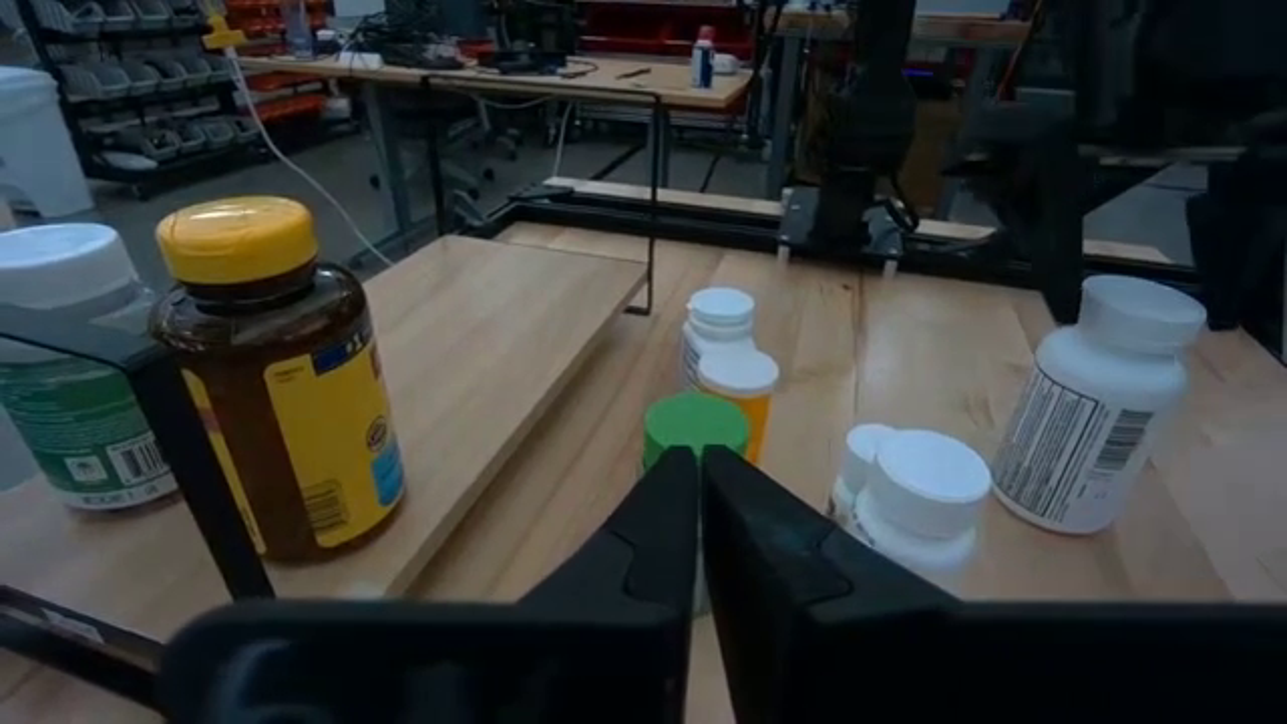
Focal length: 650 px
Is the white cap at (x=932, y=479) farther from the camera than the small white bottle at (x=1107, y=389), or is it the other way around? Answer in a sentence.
For the white cap at (x=932, y=479) versus the small white bottle at (x=1107, y=389), the deeper object is the small white bottle.
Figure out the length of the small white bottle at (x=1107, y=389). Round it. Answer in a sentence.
Measured end to end, the small white bottle at (x=1107, y=389) is approximately 5 inches.
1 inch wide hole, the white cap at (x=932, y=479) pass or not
no
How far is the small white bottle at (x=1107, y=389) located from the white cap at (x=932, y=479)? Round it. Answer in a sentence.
distance from the small white bottle at (x=1107, y=389) to the white cap at (x=932, y=479) is roughly 5 inches
